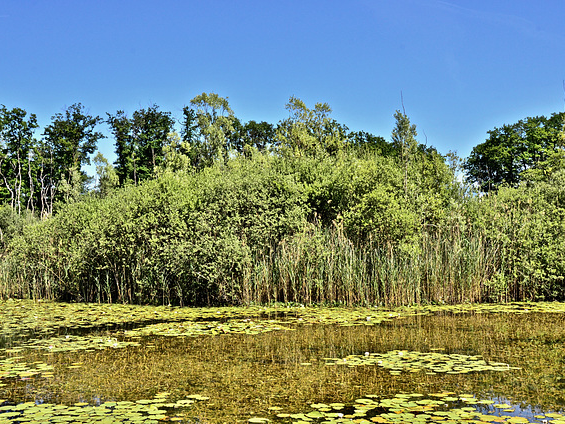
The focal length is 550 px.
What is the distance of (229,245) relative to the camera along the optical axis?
13.8 metres

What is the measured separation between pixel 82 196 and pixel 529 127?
139 ft

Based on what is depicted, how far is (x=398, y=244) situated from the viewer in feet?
45.7

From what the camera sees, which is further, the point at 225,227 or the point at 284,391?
the point at 225,227

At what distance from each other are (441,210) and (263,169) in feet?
17.3

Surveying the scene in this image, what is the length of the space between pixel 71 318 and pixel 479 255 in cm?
967

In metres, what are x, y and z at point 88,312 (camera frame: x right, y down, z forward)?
(-4.61, 2.39, 13.06)

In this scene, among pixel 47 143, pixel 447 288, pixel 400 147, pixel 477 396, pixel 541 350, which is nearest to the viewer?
pixel 477 396

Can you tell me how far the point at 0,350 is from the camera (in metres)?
8.51

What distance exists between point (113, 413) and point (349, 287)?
344 inches

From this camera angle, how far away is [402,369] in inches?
264

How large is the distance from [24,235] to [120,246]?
479 centimetres

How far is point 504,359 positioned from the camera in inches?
287

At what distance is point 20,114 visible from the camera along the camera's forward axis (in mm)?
48920

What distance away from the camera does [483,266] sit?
13626mm

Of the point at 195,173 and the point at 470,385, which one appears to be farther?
the point at 195,173

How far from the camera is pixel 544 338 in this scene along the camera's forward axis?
8786 mm

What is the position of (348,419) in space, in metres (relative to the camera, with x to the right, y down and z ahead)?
(0.58, 1.82, 4.80)

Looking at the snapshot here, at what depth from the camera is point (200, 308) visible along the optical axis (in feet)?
44.9

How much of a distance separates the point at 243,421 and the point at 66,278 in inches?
500

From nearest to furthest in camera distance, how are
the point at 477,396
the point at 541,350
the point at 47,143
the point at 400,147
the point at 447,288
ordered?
the point at 477,396, the point at 541,350, the point at 447,288, the point at 400,147, the point at 47,143

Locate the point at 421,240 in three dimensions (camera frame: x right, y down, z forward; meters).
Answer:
(3.65, 0.75, 14.38)

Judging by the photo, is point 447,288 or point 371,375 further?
point 447,288
